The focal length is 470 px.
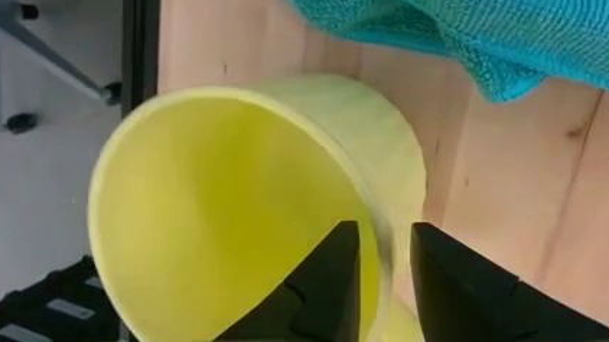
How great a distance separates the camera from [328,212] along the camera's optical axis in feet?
0.632

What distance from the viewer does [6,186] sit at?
144.5cm

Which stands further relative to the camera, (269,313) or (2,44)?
(2,44)

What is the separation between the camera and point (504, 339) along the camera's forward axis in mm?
61

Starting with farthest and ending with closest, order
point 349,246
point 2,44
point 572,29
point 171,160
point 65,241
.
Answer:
1. point 65,241
2. point 2,44
3. point 171,160
4. point 572,29
5. point 349,246

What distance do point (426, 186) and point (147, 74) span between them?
0.140m

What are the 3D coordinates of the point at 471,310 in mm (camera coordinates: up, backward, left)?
(-22, -72, -26)

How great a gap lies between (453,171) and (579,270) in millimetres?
63

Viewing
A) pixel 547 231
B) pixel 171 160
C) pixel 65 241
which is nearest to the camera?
pixel 171 160

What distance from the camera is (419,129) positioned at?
187 millimetres

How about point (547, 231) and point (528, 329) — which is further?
point (547, 231)

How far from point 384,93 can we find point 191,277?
0.332ft

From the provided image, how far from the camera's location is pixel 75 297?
45.7cm

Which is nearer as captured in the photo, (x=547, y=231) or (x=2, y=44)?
(x=547, y=231)

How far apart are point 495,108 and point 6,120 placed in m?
1.487

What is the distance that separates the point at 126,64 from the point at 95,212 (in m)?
0.121

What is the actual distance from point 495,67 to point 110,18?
119.0 centimetres

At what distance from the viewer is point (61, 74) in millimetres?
1154

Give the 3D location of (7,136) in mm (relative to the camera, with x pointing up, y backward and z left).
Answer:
(97, -1383, 818)

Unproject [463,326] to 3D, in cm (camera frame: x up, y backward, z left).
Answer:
(-2.5, -7.5, -2.6)

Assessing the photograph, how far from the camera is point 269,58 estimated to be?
20.6 centimetres

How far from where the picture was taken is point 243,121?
0.552 ft

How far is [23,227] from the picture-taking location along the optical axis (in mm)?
1467
